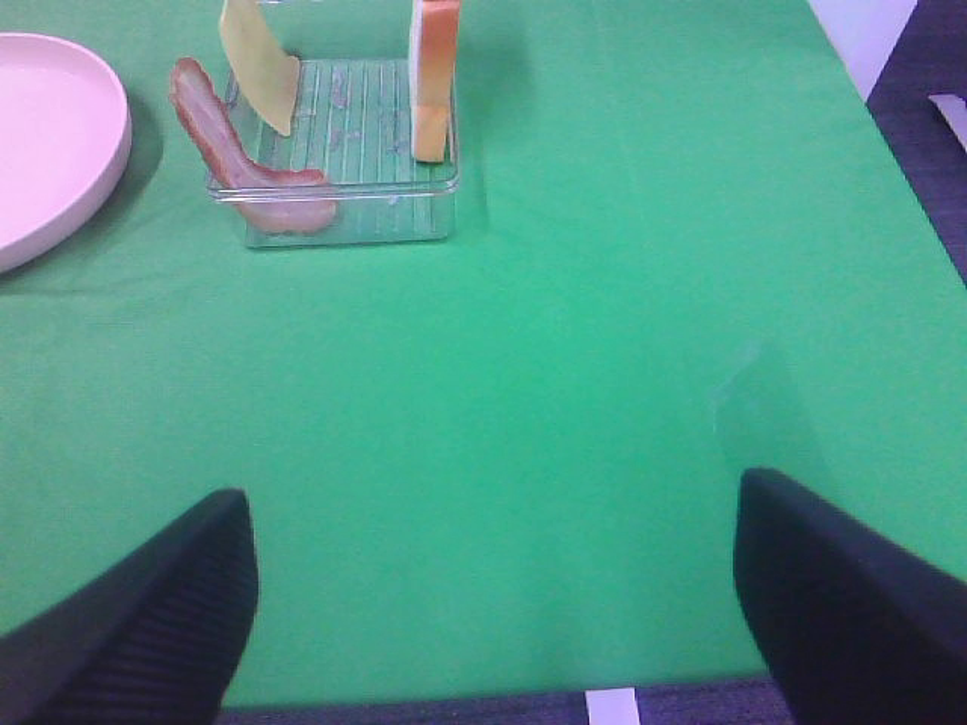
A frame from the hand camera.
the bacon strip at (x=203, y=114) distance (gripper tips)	13 inches
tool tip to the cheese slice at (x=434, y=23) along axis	12 inches
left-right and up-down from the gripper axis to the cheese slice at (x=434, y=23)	Left 1 inch and up 3 inches
